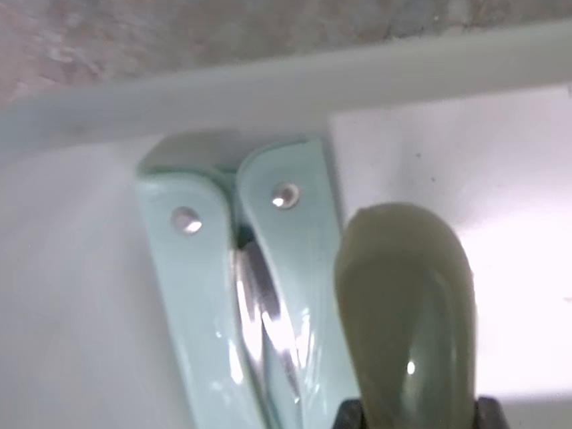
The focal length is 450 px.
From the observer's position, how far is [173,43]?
12.2cm

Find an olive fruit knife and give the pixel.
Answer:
(406, 298)

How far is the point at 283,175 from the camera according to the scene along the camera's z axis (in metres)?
0.12

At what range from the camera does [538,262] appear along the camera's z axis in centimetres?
11.5

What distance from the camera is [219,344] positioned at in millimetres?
133

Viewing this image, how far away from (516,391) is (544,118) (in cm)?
8.7

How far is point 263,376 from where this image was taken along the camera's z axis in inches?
5.37

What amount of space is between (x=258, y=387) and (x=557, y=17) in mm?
121

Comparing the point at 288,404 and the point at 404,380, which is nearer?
the point at 404,380

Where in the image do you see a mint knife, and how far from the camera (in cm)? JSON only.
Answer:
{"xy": [212, 311], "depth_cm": 13.0}

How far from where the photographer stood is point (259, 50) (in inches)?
4.55

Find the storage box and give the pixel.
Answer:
(476, 50)

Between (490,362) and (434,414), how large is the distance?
62 mm

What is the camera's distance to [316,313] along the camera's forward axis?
127mm

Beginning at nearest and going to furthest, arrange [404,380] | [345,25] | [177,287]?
[404,380] < [345,25] < [177,287]

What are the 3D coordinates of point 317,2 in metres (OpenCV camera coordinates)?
(0.008, -0.048, 0.106)

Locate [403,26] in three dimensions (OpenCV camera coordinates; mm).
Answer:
(28, -42, 102)

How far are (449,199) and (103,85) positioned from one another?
0.10m

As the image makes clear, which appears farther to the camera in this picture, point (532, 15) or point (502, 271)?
point (502, 271)

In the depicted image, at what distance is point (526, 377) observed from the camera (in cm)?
13.3
